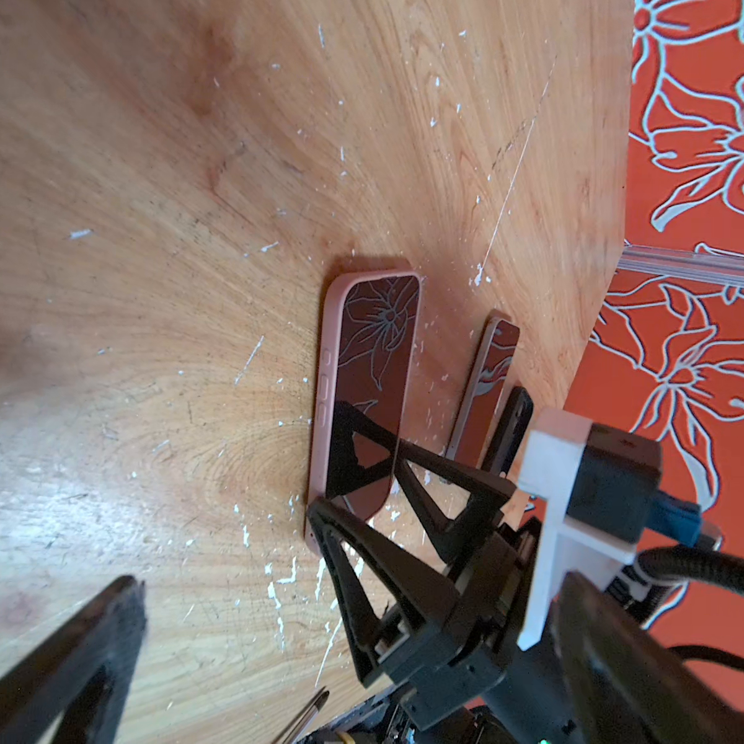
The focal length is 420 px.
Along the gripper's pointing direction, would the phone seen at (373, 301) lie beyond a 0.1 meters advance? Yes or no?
Yes
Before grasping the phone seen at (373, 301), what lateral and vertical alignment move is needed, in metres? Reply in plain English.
It needs 0.017 meters right and 0.017 meters up.
